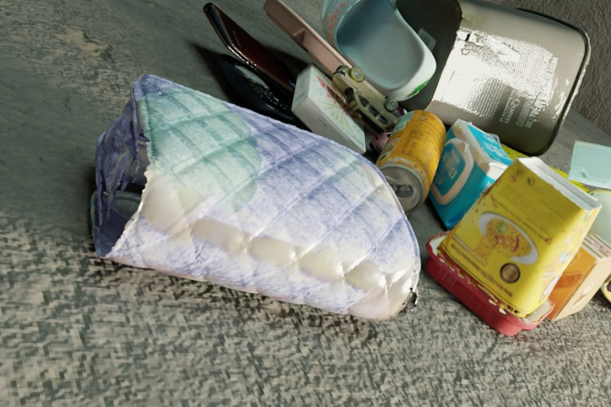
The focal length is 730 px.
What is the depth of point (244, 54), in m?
0.798
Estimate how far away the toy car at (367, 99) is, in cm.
80.5
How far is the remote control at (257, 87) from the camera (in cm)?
73.1
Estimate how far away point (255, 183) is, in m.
0.419
